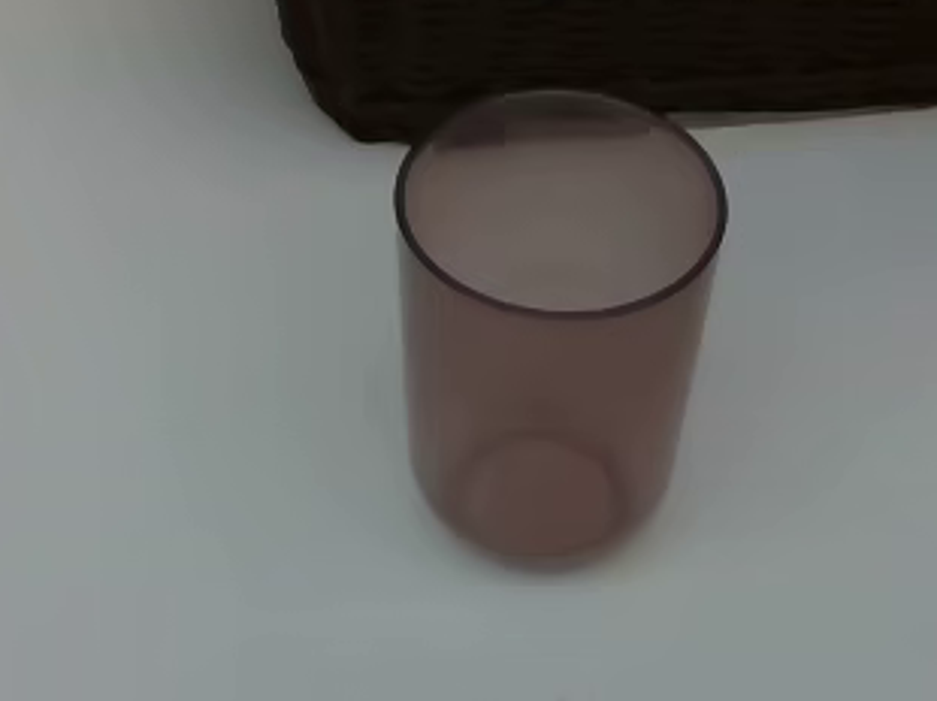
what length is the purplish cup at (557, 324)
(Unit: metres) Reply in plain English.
Based on the photo, the length of the purplish cup at (557, 324) is estimated at 0.108m.
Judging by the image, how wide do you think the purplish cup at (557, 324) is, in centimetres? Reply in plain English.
Edge to edge, the purplish cup at (557, 324) spans 6.2cm.
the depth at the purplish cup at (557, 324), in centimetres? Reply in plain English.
The purplish cup at (557, 324) lies at roughly 35.2cm from the camera.
